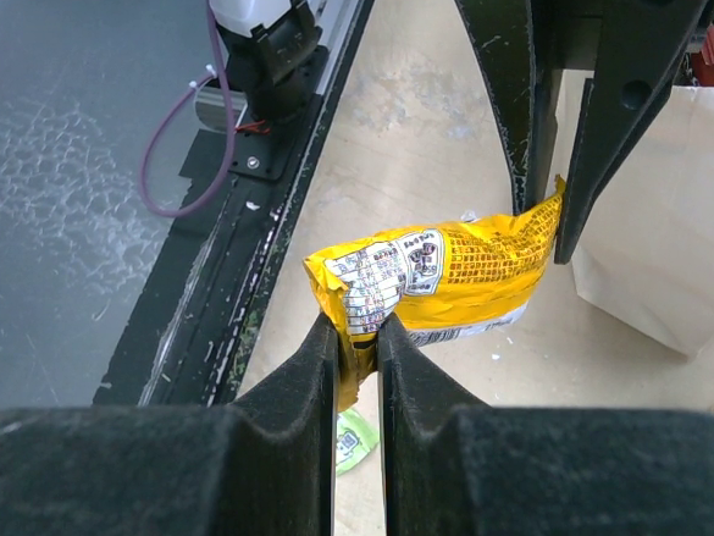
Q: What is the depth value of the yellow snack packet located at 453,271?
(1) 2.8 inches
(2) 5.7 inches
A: (2)
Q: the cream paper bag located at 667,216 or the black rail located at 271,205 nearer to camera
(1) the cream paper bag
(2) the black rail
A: (1)
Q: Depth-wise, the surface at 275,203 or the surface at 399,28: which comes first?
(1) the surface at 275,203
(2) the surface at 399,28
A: (1)
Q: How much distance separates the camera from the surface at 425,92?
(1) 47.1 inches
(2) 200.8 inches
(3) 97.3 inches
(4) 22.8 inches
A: (4)
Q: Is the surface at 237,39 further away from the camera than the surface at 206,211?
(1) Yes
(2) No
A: (2)
